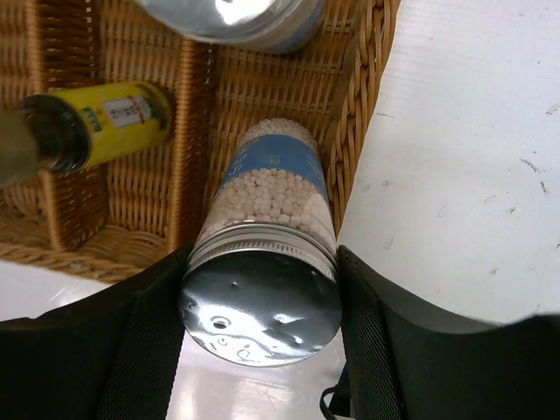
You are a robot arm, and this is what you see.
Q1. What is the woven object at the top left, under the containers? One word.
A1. Basket

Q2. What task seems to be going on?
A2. The gripper is picking up a jar from a basket or placing it in one.

Q3. In this image, is the tall silvery-white cylinder located at (267, 188) less than 7.3cm from the tips of the fingers?
A3. Yes

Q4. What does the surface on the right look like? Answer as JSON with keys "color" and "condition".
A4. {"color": "white", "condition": "scuffed, with dark marks"}

